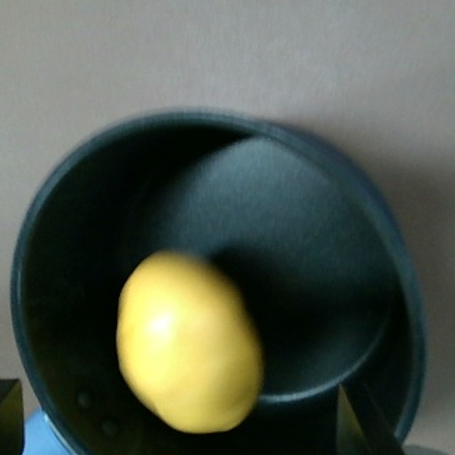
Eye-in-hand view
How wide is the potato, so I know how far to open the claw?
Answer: 67 millimeters
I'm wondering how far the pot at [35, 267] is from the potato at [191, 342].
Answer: 83 millimeters
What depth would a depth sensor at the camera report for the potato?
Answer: 236 millimeters
